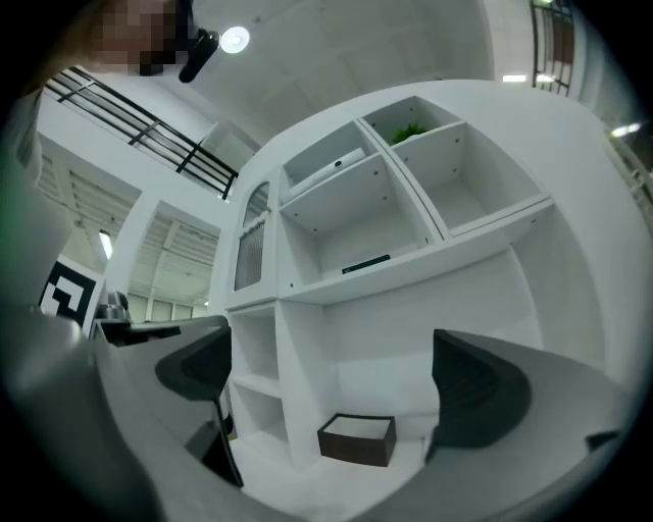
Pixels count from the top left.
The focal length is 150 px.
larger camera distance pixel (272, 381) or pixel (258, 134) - Pixel (258, 134)
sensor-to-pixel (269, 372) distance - 508 mm
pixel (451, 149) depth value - 342 mm
